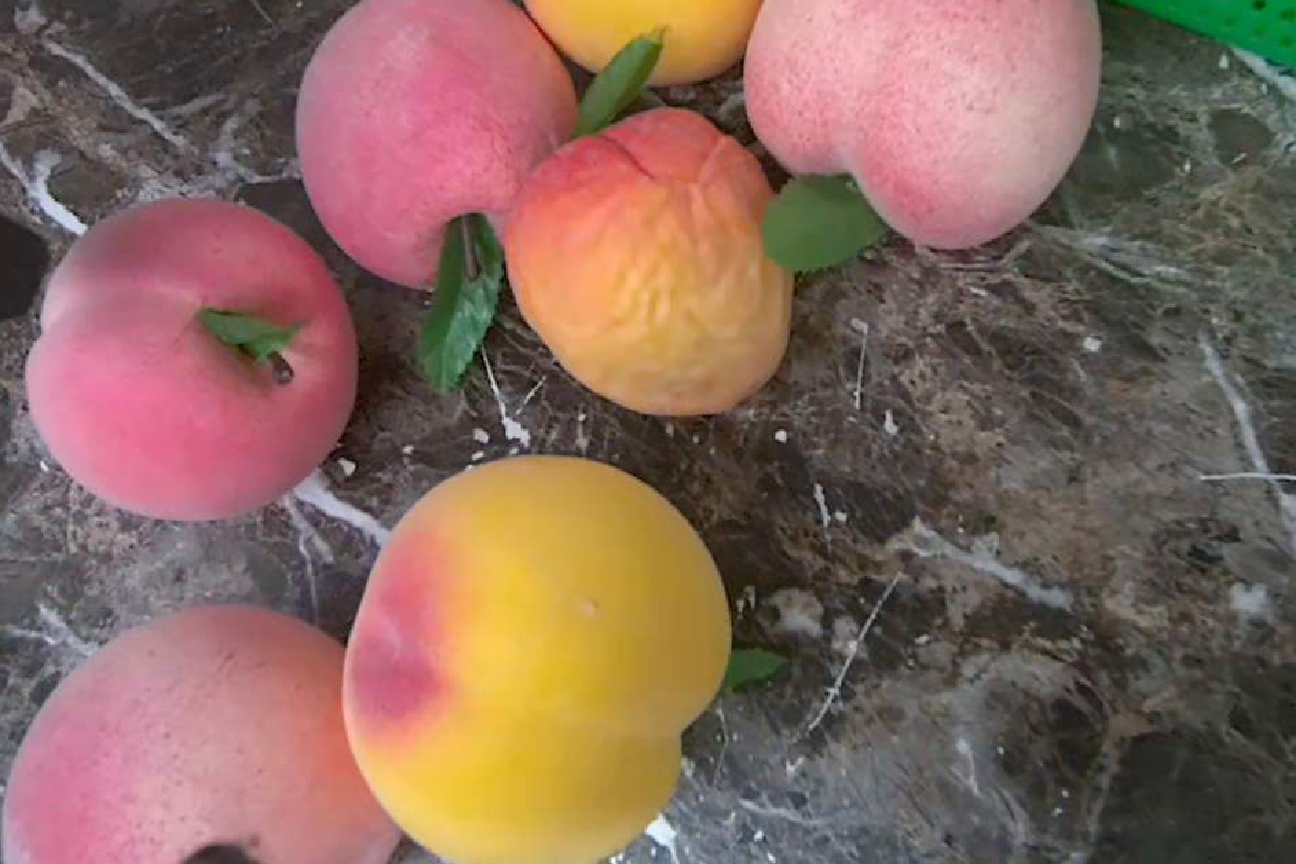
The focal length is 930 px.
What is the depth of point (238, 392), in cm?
22.1
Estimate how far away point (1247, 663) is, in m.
0.220
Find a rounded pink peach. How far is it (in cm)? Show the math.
Location: (431, 88)
Edges: (319, 218), (525, 13)
Span in pixels = sqrt((525 - 319)**2 + (218 - 13)**2) = 291 px
Actual span ~ 7.2 cm
Distance from the camera = focal length * actual span / span in pixels = 930 * 7.2 / 291 = 23.0 cm
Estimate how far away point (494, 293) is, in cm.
26.0
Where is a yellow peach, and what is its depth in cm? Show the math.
Location: (541, 633)
Edges: (366, 590), (682, 731)
Span in pixels = sqrt((682 - 366)**2 + (731 - 590)**2) = 346 px
Actual span ~ 7.0 cm
Distance from the camera = focal length * actual span / span in pixels = 930 * 7.0 / 346 = 18.8 cm
